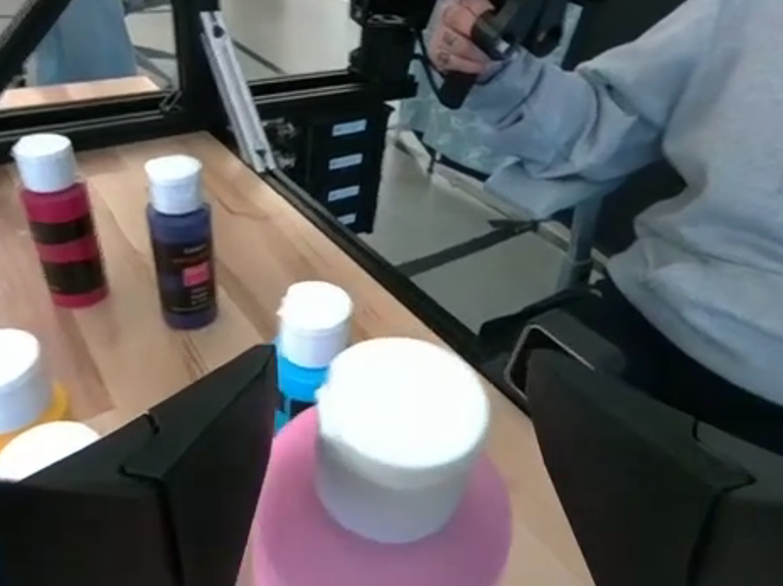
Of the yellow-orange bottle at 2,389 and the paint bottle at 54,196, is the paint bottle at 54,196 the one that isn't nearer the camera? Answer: yes
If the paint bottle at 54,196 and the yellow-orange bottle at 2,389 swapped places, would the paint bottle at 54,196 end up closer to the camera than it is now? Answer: yes
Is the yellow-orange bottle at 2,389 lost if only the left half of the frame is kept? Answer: no
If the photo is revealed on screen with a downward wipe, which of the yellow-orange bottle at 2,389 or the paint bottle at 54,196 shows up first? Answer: the paint bottle
